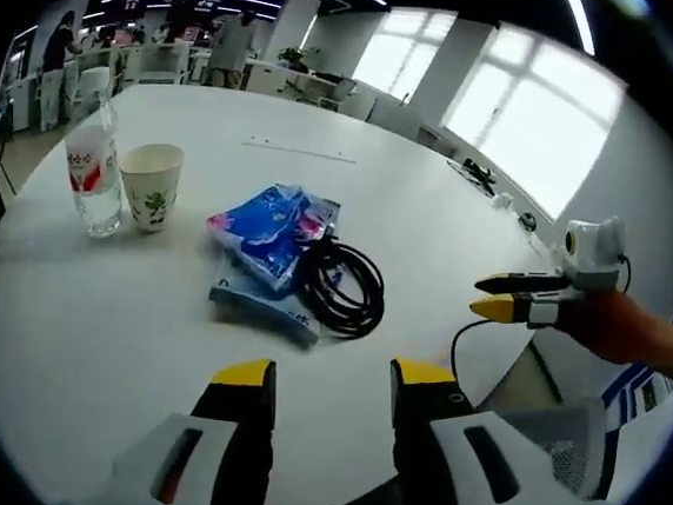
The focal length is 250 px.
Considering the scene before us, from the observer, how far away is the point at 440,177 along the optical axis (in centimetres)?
92.8

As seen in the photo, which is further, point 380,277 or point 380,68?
point 380,68

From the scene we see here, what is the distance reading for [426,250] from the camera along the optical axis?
43.1 centimetres

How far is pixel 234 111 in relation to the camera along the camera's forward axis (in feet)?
1.911

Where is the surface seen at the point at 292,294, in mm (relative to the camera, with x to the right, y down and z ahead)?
(-43, 42, 240)

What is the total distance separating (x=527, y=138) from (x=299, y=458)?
2853 millimetres

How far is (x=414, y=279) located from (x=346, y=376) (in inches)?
7.63

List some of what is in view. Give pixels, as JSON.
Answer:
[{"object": "table", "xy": [91, 326]}, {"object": "cable", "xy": [344, 285]}]

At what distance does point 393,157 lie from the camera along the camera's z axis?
811mm

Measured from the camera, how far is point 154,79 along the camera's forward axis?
1424 millimetres

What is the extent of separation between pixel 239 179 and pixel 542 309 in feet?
1.418

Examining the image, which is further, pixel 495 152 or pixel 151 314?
pixel 495 152

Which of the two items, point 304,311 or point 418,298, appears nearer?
point 304,311

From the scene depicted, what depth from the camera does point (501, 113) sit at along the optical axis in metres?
1.942

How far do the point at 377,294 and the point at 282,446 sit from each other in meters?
0.193

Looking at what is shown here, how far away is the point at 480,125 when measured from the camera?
2206mm

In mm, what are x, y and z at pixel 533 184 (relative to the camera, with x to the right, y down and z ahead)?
(1912, -662, 1783)

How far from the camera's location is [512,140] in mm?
1911
